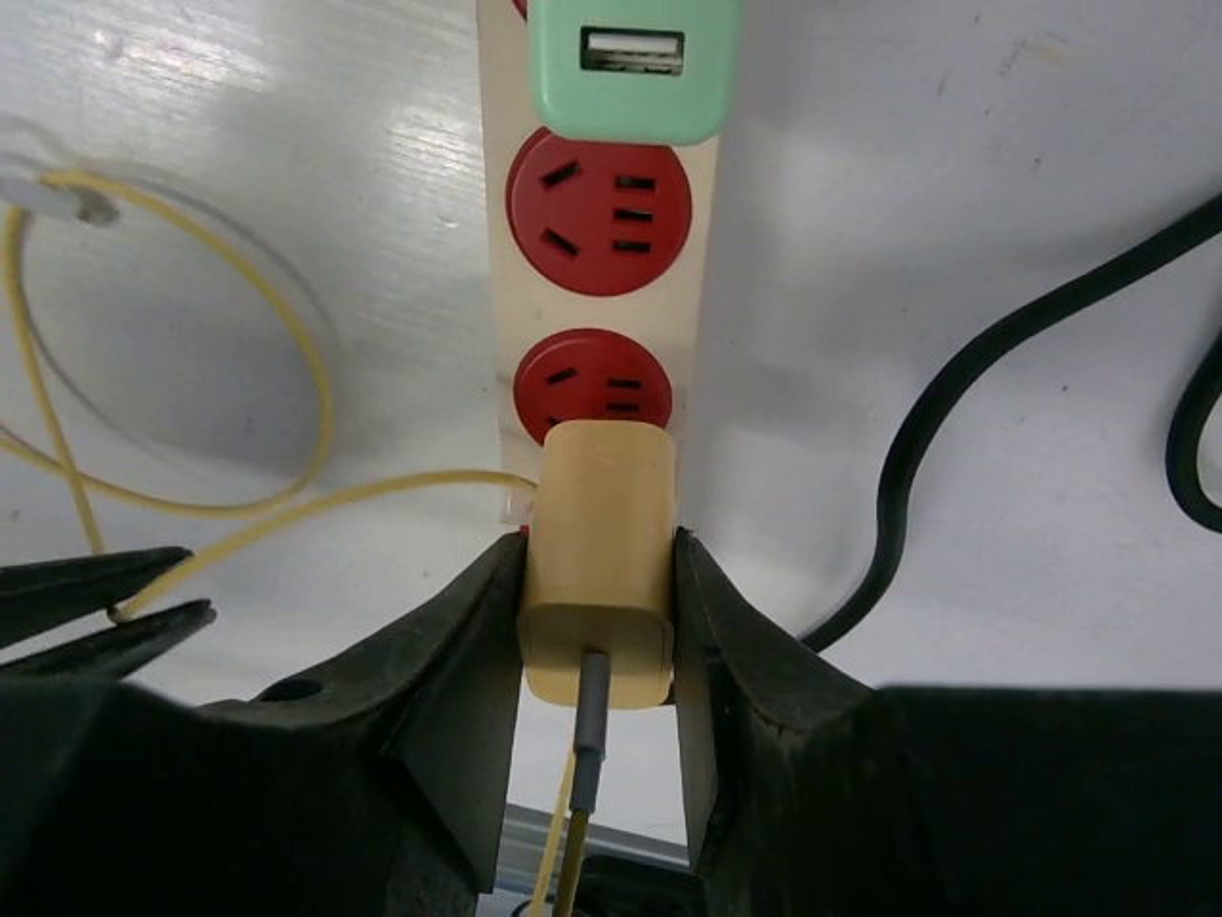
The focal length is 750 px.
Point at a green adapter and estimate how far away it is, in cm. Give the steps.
Location: (625, 71)
Edges: (531, 72), (736, 72)
Apparent size = 736 - 531 = 205 px
Physical size: about 2.5 cm
Depth = focal length * physical size / apparent size = 750 * 2.5 / 205 = 9.1 cm
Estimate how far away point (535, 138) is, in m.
0.142
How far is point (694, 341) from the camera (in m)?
0.165
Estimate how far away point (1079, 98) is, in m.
0.155
